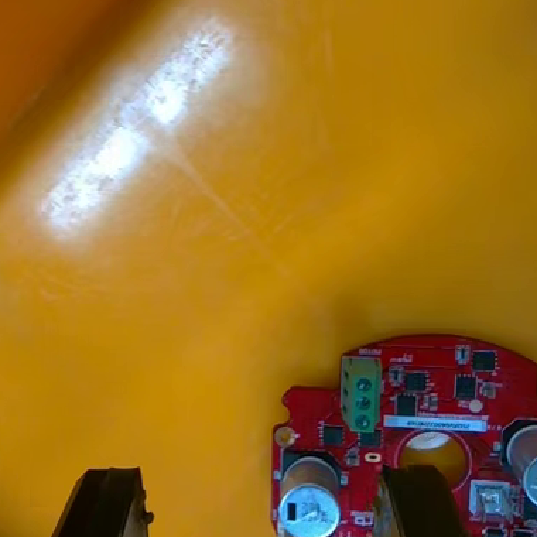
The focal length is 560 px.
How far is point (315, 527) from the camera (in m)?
0.145
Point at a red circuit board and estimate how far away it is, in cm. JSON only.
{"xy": [484, 426], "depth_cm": 15.4}
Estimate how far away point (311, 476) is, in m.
0.148
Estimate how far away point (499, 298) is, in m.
0.150
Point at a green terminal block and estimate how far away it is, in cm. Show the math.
Pixel: (359, 382)
Edge pixels: (361, 356), (361, 431)
Apparent size = 431 − 356 = 75 px
Actual size ≈ 2.0 cm
Depth = focal length × actual size / apparent size = 560 × 2.0 / 75 = 14.9 cm
